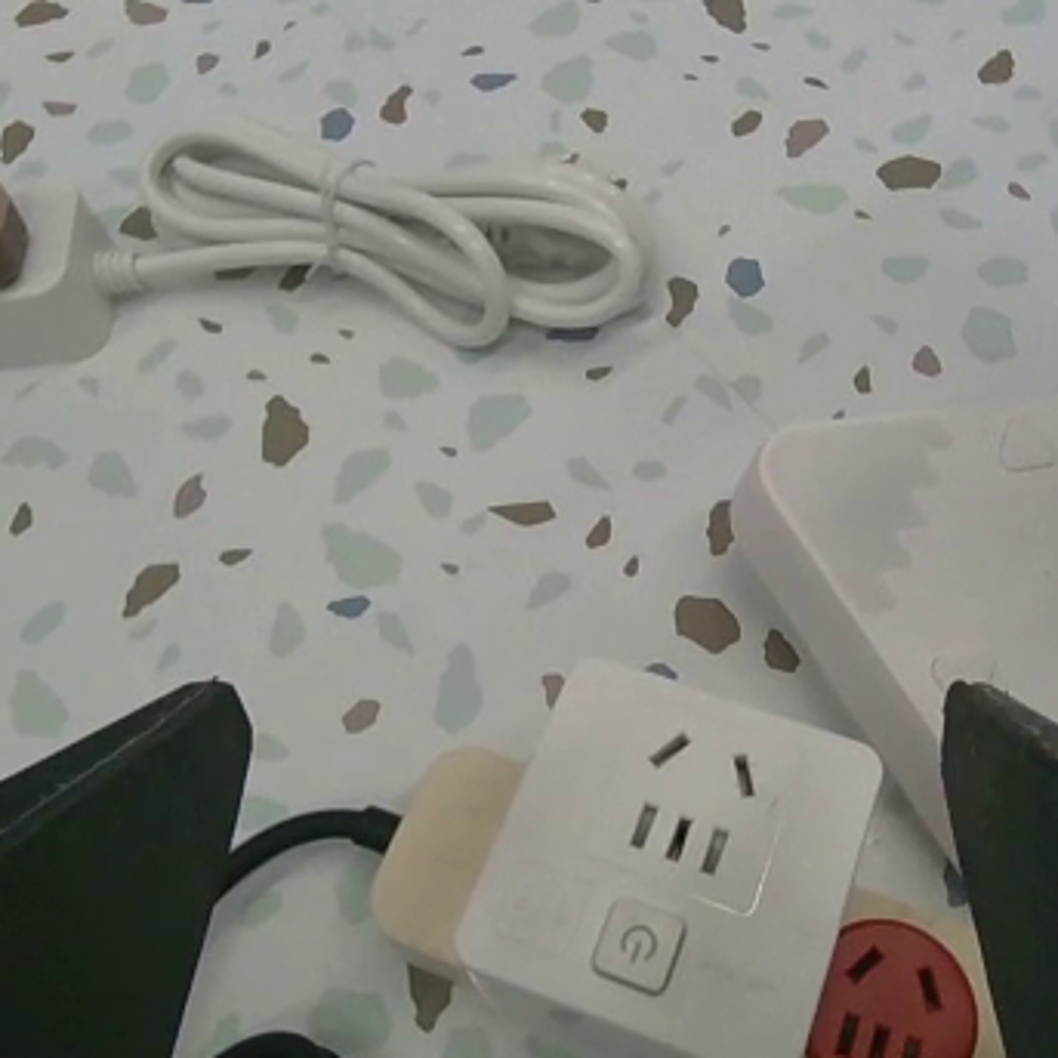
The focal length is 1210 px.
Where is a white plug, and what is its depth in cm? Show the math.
Location: (652, 917)
Opposite edges: (500, 831), (834, 942)
Size in the image = √((834 - 500)² + (942 - 831)²) = 352 px
Physical size ≈ 5.8 cm
Distance from the camera = focal length × physical size / size in the image = 1210 × 5.8 / 352 = 19.9 cm
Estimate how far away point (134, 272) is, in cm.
37.1
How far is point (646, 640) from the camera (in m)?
0.32
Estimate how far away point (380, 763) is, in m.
0.30
